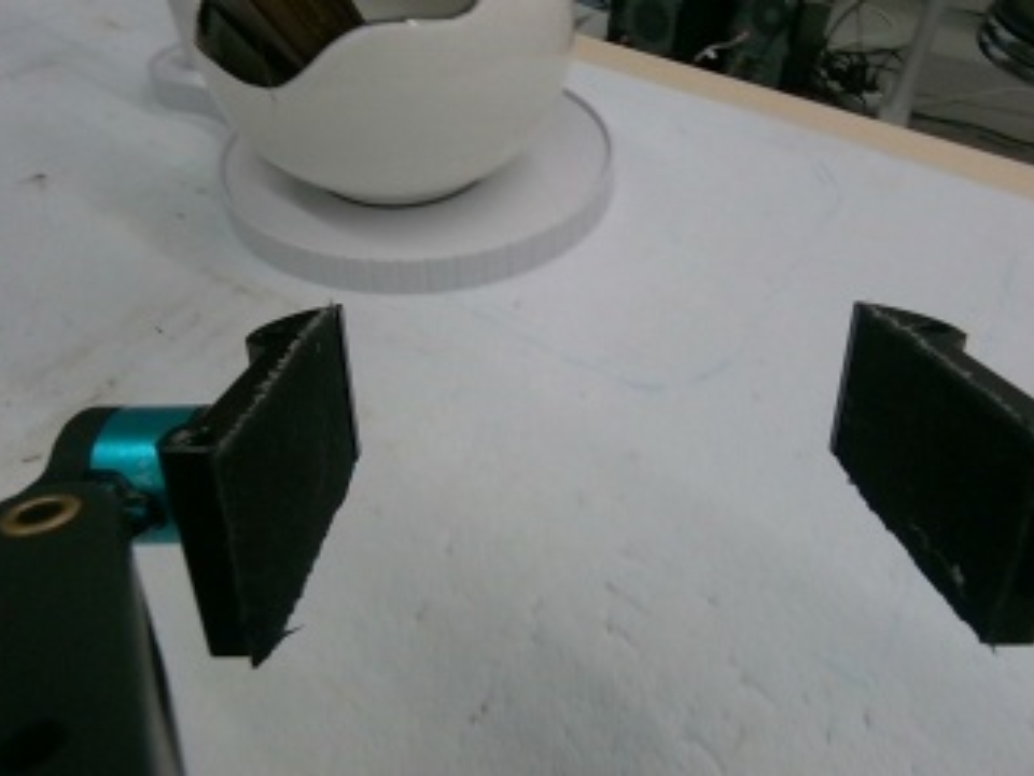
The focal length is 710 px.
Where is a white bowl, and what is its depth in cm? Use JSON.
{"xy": [421, 98], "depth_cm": 21.4}
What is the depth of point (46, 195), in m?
0.30
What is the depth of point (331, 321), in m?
0.11
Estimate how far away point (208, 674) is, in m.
0.16
